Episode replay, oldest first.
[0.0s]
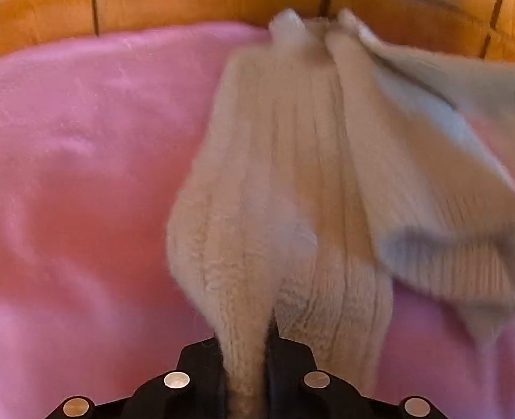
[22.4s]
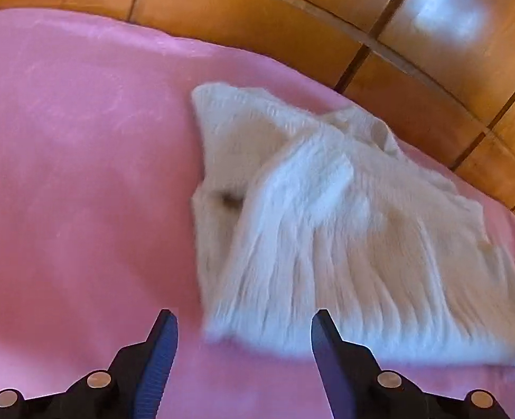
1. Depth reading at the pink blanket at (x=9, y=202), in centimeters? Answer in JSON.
{"value_cm": 16.4}
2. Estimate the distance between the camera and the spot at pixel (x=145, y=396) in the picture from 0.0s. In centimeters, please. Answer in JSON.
{"value_cm": 6.5}
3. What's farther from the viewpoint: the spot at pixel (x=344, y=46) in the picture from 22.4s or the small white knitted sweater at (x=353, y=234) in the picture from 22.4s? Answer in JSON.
{"value": "spot at pixel (x=344, y=46) in the picture from 22.4s"}
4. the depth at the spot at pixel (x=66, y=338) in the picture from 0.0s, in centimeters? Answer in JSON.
{"value_cm": 13.8}
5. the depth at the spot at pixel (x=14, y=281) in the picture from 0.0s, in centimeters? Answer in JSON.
{"value_cm": 15.4}
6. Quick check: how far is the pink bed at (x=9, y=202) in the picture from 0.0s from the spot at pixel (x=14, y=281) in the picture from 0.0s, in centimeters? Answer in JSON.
{"value_cm": 7.3}
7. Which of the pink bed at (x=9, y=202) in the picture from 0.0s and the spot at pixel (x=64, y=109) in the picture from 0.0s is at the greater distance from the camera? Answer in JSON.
{"value": "spot at pixel (x=64, y=109) in the picture from 0.0s"}
